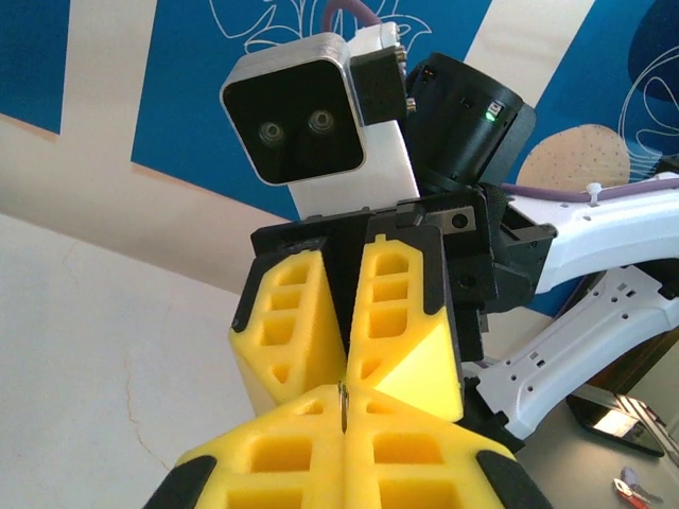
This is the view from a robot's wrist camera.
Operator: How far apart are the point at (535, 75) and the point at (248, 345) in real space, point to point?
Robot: ~61.7 centimeters
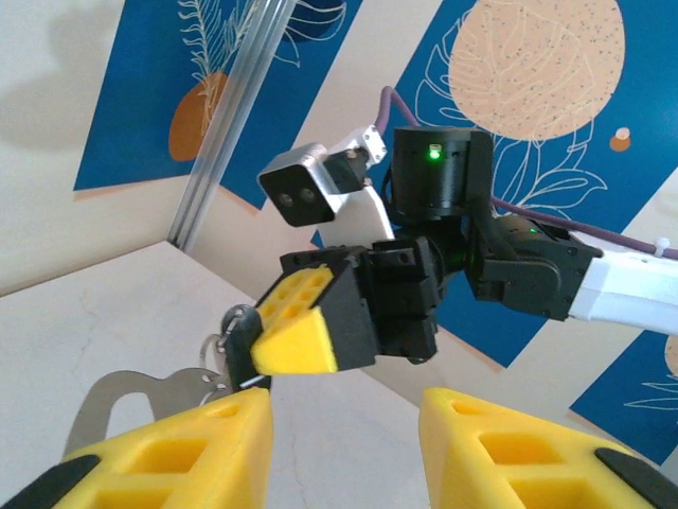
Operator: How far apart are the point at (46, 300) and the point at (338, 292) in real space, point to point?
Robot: ~49.2 centimeters
